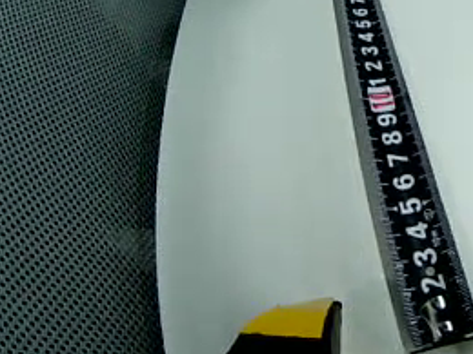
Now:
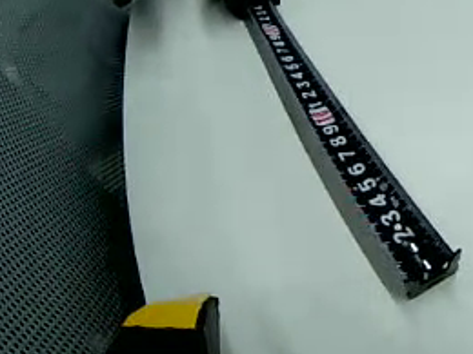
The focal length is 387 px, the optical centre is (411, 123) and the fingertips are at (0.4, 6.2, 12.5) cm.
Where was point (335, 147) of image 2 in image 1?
[386, 146]
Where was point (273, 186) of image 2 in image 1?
[310, 163]
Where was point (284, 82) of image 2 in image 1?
[348, 43]
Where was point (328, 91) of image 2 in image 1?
[396, 67]
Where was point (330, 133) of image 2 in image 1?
[385, 124]
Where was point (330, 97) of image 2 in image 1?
[397, 74]
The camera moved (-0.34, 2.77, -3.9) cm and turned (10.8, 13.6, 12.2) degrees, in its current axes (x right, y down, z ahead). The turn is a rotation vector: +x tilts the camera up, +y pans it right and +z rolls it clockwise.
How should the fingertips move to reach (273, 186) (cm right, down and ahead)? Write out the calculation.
Same point in image 1: (310, 163)
Lens distortion: small
With the camera's turn undone = (310, 163) rotated by (-10.8, -13.6, -12.2) degrees = (218, 281)
Parallax in y = 281 - 186 = 95 px
Pixels from centre = 281 - 123 = 158 px
Depth = (focal length × move down - pixels from centre × move ahead) / parallax = (387 × 2.77 - 158 × (-3.9)) / 95 = (1071.99 - (-616.2)) / 95 = 1688.19 / 95 = 17.8 cm
Right of the camera ≈ -6.7 cm
Down from the camera ≈ 3.0 cm
Offset = (right, down, depth) - fingertips = (-6.7, 3.0, 17.8) - (0.4, 6.2, 12.5) = (-7.1, -3.2, 5.3) cm
Between the fingers? no
